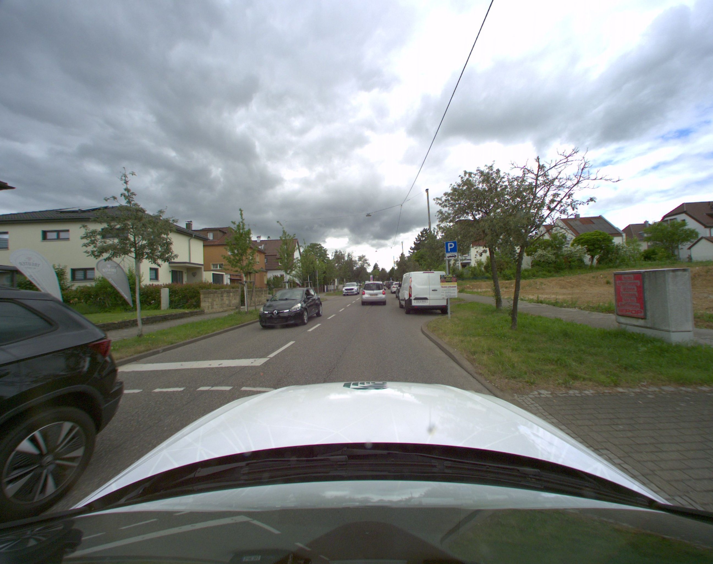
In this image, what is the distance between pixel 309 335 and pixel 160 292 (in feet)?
38.9

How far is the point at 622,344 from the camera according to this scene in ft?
16.1

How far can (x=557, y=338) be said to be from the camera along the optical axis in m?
5.65

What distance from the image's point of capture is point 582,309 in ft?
33.1

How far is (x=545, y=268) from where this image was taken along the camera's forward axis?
139ft

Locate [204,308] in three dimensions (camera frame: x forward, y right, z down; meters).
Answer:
(14.93, -8.78, 1.57)

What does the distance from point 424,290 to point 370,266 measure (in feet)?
204

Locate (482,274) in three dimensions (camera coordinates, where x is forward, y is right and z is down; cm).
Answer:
(4188, 1891, -86)

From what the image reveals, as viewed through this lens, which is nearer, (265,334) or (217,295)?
(265,334)

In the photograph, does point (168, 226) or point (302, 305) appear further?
point (302, 305)

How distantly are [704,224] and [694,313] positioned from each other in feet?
219

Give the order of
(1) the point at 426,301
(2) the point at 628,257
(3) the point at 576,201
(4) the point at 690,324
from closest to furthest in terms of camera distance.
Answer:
(3) the point at 576,201
(4) the point at 690,324
(1) the point at 426,301
(2) the point at 628,257

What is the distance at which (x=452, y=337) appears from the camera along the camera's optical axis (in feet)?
21.5

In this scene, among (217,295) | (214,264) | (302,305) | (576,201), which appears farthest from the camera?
(214,264)

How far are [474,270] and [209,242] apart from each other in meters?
37.6

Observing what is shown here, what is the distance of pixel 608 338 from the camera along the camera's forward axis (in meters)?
5.30

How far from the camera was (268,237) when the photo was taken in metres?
52.1

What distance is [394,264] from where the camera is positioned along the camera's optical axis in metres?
53.1

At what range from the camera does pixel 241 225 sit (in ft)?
45.3

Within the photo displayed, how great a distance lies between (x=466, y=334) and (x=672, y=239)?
64.1 m

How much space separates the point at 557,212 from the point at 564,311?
5596mm

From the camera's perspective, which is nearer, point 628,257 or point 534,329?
point 534,329

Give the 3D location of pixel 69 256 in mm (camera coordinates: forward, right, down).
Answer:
(19509, -21364, -1713)
